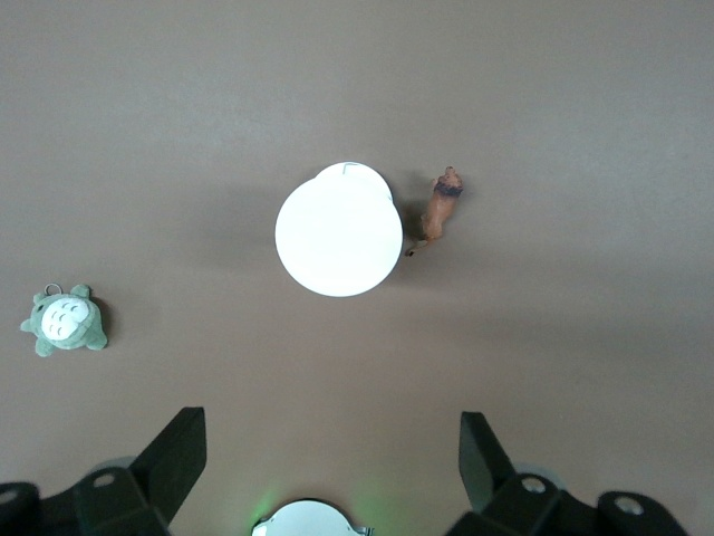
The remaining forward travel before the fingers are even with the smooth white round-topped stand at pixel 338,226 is 23cm.
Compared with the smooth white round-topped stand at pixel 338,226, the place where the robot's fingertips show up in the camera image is lower.
